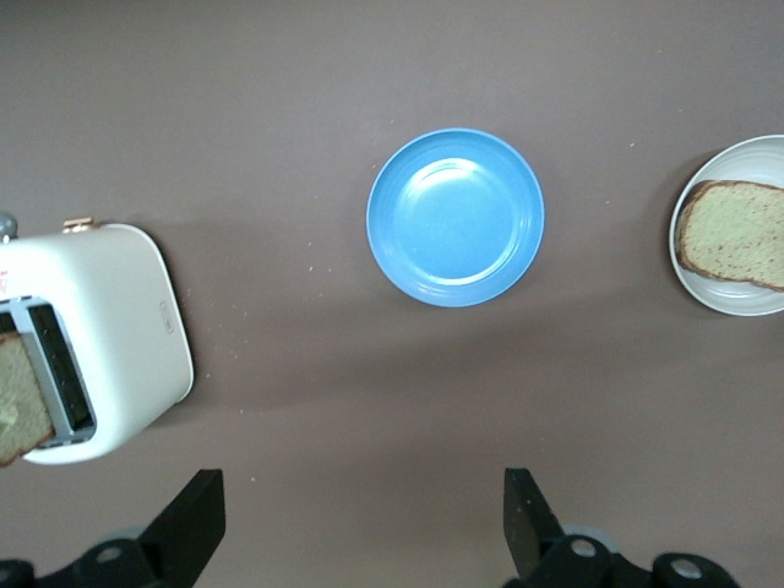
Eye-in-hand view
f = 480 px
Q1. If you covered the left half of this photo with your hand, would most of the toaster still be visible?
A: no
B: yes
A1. A

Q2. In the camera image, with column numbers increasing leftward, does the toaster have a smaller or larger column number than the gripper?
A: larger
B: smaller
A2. A

